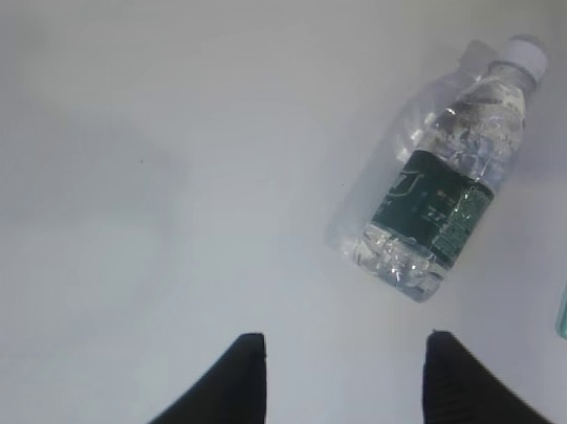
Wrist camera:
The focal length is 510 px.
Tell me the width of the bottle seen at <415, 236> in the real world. about 56 millimeters
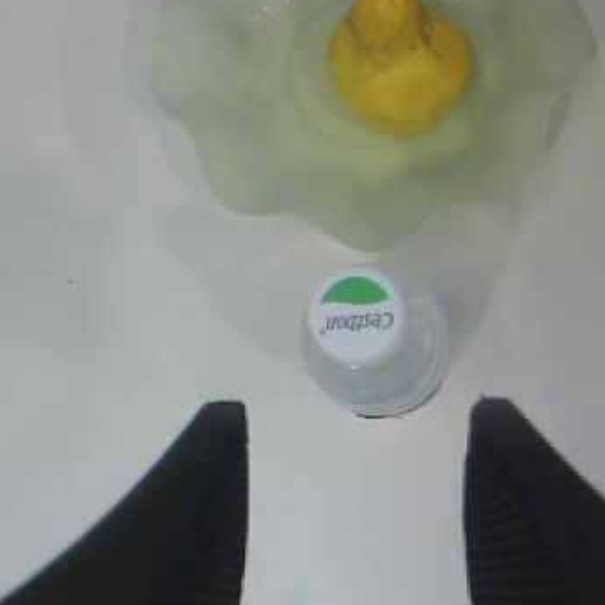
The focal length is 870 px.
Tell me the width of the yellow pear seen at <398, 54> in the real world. about 70 millimeters
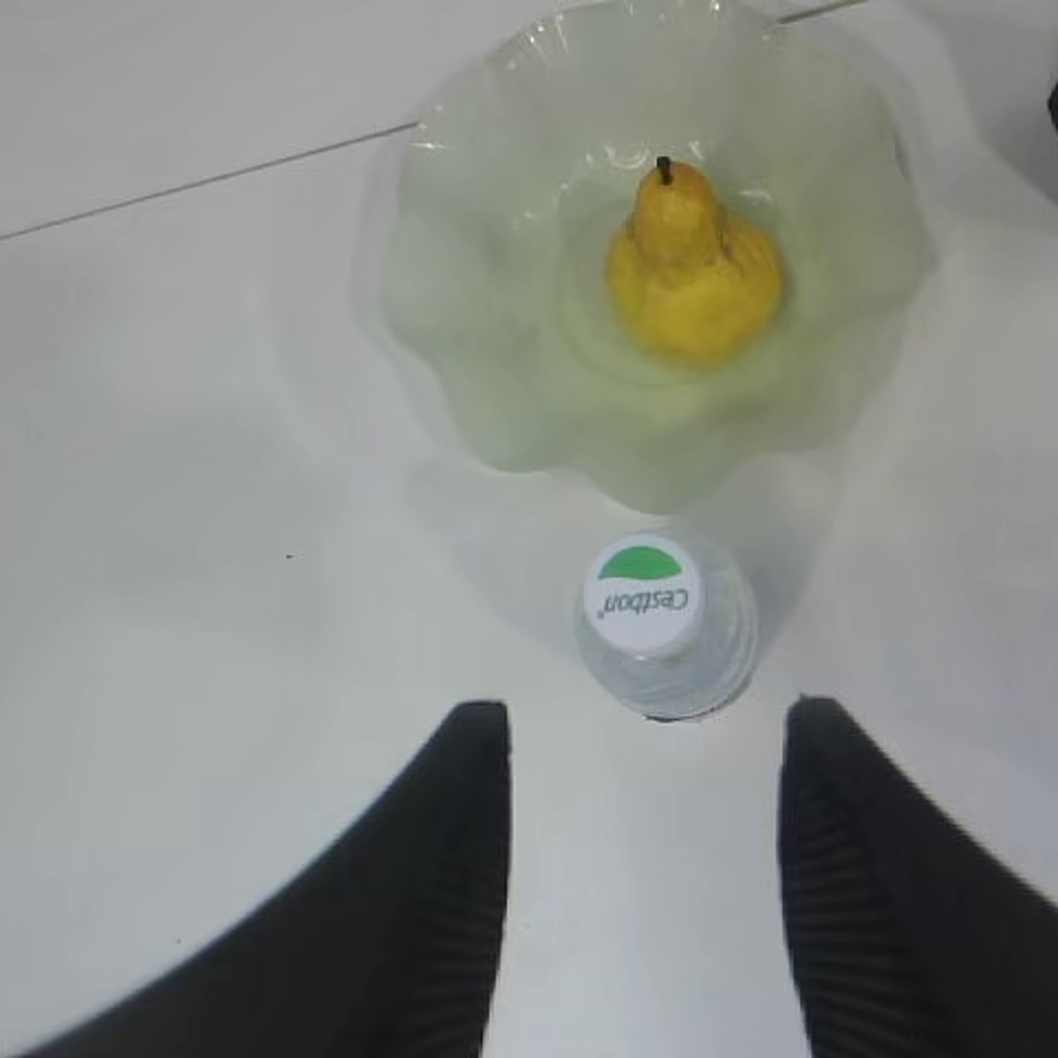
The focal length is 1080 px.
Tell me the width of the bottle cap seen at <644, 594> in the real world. about 31 millimeters
